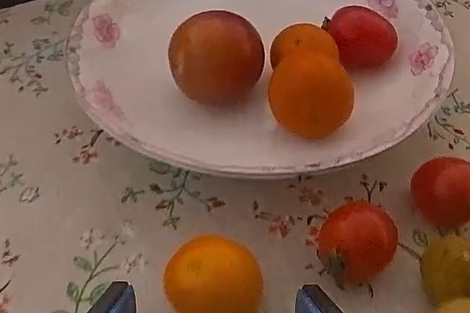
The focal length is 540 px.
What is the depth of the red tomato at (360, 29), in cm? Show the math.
Actual size ≈ 3.4 cm
Edge pixels: (348, 6), (380, 69)
Size in the image = √((380 − 348)² + (69 − 6)²) = 71 px
Depth = focal length × actual size / size in the image = 540 × 3.4 / 71 = 25.9 cm
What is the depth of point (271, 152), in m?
0.224
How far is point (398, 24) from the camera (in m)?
0.261
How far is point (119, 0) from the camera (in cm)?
27.4
